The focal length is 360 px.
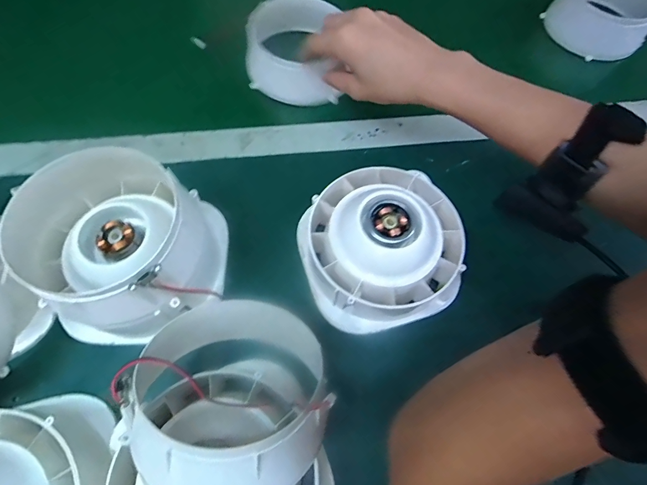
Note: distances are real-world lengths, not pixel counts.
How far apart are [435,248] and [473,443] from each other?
5.78 inches

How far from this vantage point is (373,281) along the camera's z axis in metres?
0.282

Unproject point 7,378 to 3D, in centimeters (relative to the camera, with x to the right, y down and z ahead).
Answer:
(-24.6, 10.6, 28.1)

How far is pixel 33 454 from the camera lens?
22.8cm

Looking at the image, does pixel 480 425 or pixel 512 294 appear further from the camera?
pixel 512 294

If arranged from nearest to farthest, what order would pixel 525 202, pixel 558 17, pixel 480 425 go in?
1. pixel 480 425
2. pixel 525 202
3. pixel 558 17

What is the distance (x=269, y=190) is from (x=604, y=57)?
1.604 feet

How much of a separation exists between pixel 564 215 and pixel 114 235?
1.160 ft

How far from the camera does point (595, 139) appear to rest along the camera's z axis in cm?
24.7

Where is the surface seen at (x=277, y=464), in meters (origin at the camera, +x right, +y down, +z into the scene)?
(-0.026, 0.126, 0.205)

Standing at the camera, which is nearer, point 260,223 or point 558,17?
point 260,223

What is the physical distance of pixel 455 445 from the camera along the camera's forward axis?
7.53 inches

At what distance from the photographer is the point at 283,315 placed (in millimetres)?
363

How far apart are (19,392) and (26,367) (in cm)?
1.9

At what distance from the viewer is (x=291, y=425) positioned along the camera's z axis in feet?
0.685

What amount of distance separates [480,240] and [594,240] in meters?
0.095

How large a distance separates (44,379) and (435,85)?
0.395 meters

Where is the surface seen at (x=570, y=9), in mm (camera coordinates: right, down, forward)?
(323, -305, 472)

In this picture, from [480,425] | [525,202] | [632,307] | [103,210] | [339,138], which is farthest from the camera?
[339,138]

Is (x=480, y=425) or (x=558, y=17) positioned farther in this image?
(x=558, y=17)

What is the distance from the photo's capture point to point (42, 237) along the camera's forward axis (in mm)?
266

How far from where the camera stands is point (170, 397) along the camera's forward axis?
0.251 meters

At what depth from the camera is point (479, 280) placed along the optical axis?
37.2cm
